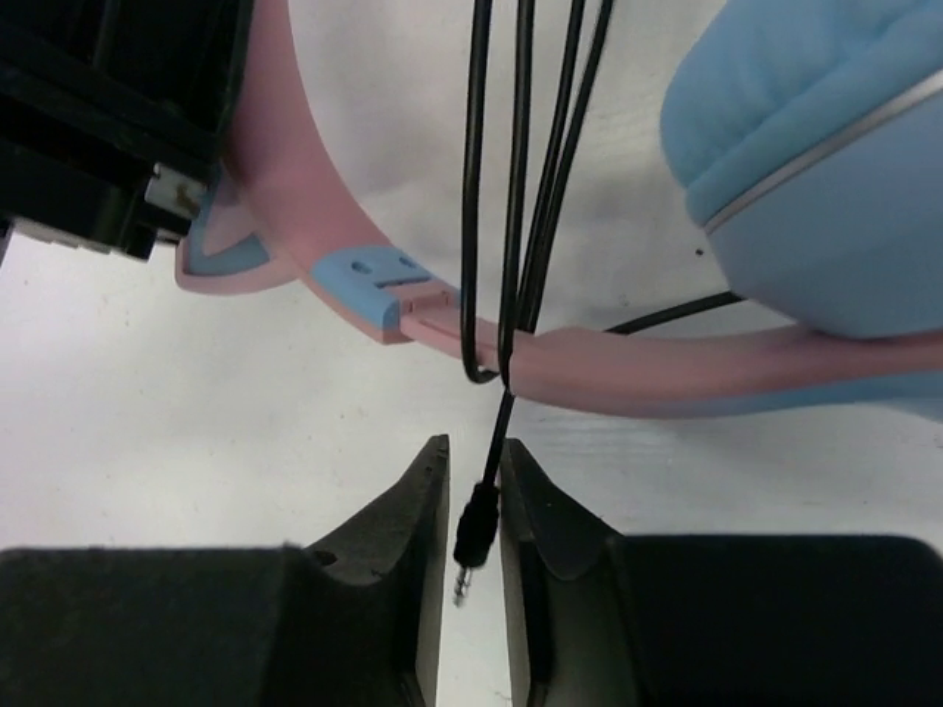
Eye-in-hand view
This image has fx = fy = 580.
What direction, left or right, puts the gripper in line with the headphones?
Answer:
right
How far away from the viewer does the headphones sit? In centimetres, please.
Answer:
6.4 centimeters
